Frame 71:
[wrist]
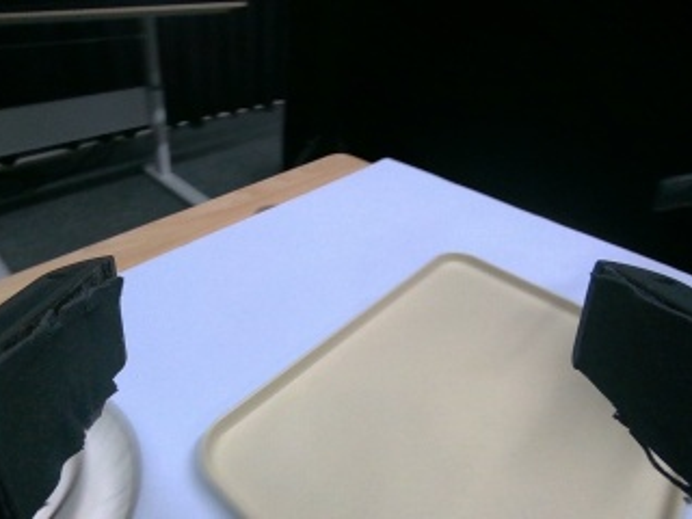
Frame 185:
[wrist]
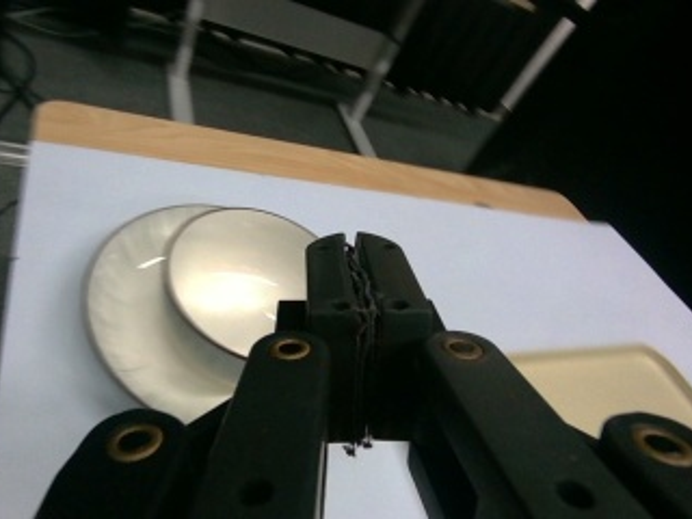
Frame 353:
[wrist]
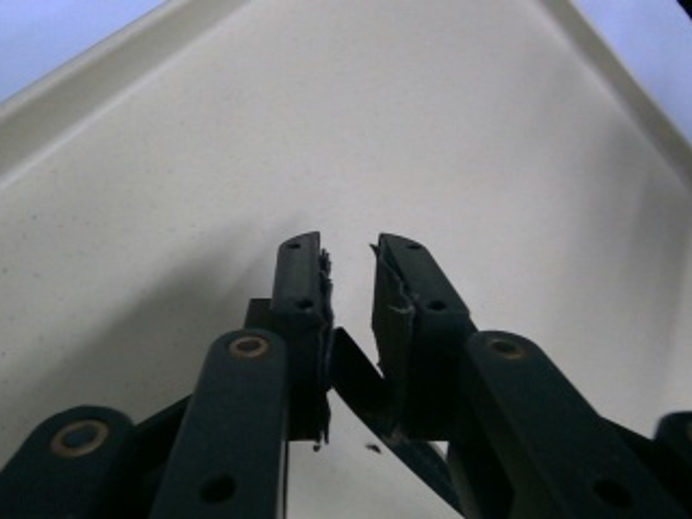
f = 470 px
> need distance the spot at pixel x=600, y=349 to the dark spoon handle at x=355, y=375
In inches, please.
That's roughly 6.0 inches.
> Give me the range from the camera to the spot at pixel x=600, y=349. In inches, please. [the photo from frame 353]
Roughly 7.8 inches.
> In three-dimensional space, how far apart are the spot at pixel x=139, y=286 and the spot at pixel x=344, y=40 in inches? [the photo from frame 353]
Somewhere around 4.6 inches.
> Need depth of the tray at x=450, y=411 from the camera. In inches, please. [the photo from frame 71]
I'd estimate 14.9 inches.
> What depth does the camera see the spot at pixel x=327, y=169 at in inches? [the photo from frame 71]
Around 30.6 inches.
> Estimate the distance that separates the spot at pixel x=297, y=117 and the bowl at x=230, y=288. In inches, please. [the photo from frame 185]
My estimate is 66.9 inches.
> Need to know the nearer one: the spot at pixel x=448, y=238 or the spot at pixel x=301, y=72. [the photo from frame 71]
The spot at pixel x=448, y=238 is closest.
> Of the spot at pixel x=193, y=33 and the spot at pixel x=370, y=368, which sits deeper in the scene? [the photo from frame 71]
I think the spot at pixel x=193, y=33.
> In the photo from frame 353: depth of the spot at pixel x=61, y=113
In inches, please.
Roughly 4.1 inches.
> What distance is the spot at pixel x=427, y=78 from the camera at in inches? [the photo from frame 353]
7.5 inches.
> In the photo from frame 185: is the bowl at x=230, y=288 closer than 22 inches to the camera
yes
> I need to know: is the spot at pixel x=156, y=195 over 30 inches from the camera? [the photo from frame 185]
no
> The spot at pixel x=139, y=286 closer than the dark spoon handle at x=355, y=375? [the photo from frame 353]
no
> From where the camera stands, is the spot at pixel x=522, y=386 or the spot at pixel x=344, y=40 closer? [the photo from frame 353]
Closer: the spot at pixel x=522, y=386
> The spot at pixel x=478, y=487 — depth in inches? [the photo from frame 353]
2.6 inches from the camera.
